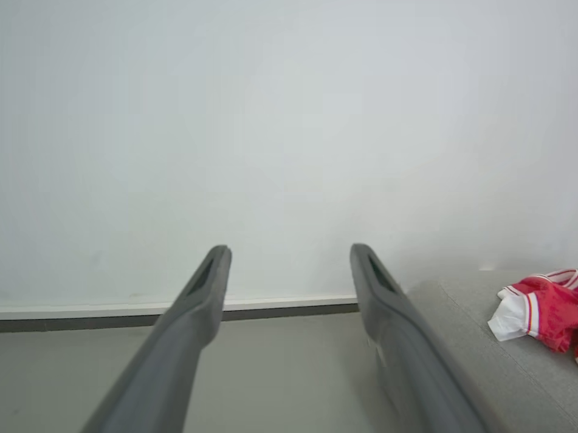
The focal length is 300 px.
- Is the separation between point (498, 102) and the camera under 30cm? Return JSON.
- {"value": false}
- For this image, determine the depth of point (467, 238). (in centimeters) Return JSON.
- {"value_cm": 93.8}
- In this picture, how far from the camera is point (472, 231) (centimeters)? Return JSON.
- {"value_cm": 92.8}
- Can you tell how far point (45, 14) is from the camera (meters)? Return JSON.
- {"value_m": 0.392}
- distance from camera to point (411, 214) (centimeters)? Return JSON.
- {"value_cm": 80.6}
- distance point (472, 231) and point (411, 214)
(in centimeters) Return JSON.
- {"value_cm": 27.9}
